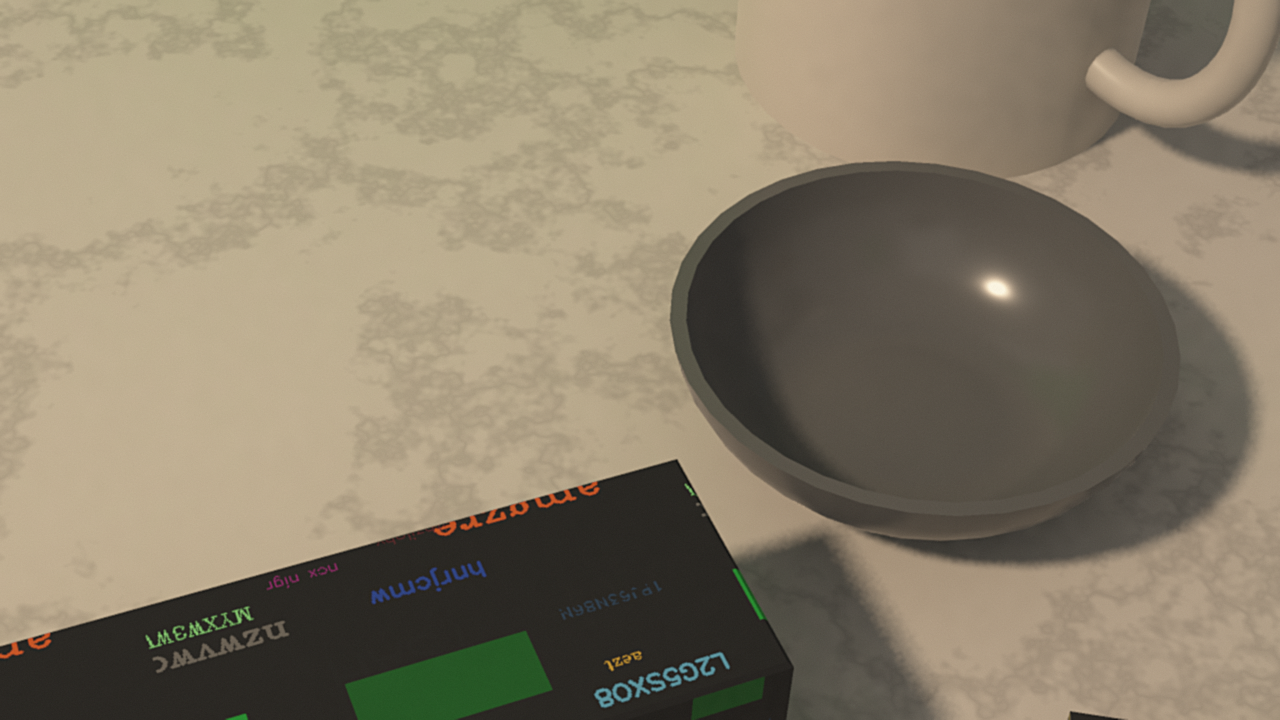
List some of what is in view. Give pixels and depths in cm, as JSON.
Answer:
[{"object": "bowl", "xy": [923, 348], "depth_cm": 41.1}]

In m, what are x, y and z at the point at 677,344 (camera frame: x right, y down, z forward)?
(0.007, -0.003, 0.376)

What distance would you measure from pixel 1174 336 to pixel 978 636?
67 millimetres

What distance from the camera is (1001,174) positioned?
0.455m

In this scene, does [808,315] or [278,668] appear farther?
[808,315]

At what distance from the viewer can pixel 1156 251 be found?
17.35 inches

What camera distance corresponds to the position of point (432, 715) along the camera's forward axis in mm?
302

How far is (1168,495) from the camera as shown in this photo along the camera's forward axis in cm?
39.2

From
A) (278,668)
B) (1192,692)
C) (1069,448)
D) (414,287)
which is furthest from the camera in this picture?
(414,287)

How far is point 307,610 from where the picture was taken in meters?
0.315

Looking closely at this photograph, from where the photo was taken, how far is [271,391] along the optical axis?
40.2 centimetres

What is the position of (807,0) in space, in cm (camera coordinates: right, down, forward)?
(3.5, -7.5, 43.9)

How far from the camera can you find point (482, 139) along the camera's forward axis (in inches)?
18.05

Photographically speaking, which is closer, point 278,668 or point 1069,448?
point 278,668

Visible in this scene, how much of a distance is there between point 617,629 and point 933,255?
135mm

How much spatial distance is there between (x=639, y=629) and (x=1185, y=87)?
18.5cm

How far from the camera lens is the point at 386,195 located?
44.4 cm

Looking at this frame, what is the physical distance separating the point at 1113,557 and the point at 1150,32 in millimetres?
166
